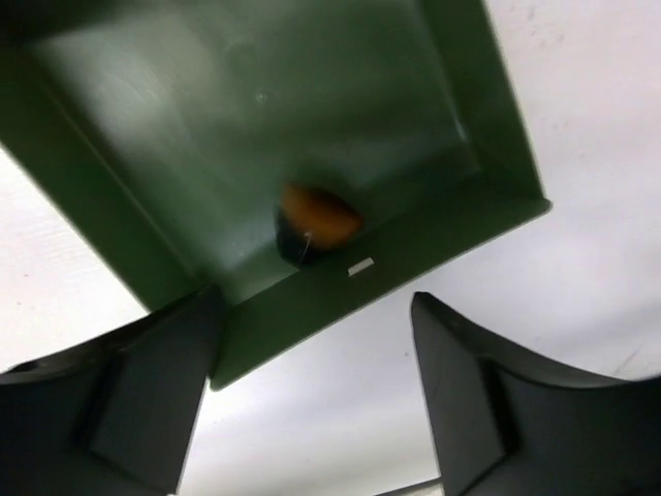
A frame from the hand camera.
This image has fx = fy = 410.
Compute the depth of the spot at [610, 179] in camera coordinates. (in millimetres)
256 mm

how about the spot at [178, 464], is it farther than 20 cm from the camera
No

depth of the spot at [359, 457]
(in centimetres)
31.8 cm

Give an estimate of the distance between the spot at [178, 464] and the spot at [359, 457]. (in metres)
0.239 m

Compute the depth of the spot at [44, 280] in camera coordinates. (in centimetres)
23.0 cm

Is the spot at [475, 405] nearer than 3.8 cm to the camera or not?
No

